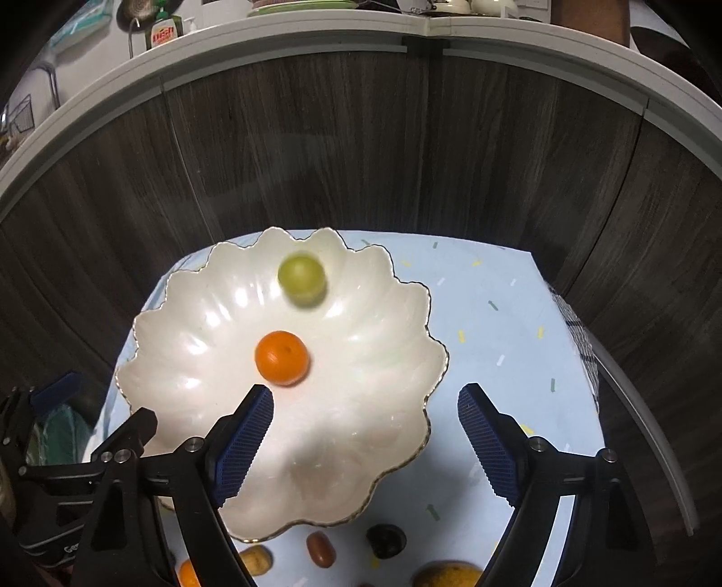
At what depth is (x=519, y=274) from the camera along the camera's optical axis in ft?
1.050

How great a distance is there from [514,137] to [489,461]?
1.365ft

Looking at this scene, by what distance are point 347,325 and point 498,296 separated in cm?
18.2

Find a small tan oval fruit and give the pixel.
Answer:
(255, 559)

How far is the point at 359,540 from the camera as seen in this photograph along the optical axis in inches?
6.26

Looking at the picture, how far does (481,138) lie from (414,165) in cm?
18.5

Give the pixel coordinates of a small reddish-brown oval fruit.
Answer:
(321, 549)

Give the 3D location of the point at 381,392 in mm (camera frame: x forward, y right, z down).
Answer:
(226, 14, 68)

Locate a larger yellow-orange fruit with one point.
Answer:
(447, 576)

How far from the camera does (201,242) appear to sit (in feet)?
1.361

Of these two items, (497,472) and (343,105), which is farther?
(343,105)

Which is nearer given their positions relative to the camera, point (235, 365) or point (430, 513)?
point (430, 513)

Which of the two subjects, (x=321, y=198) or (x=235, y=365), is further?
(x=321, y=198)

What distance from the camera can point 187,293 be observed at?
0.254m

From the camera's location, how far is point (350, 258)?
27.1 centimetres

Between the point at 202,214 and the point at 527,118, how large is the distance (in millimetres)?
517

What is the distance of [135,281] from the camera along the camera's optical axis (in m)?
0.380

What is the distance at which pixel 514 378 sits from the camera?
0.785 ft

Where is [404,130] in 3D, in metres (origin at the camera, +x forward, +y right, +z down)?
(0.447, 0.074, -0.345)

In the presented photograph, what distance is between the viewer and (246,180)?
384 mm
